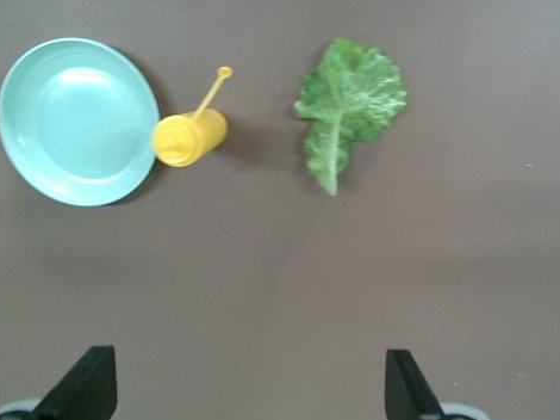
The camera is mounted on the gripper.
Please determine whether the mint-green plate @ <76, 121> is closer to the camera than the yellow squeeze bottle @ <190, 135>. Nope.
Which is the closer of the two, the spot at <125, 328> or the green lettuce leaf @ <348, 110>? the green lettuce leaf @ <348, 110>
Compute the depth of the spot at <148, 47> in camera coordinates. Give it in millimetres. Roughly 541 mm from the viewpoint.
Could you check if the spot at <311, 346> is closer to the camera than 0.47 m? Nope.
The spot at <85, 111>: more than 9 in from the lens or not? Yep.
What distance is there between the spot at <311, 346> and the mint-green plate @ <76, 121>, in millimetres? I'd say 419 mm.
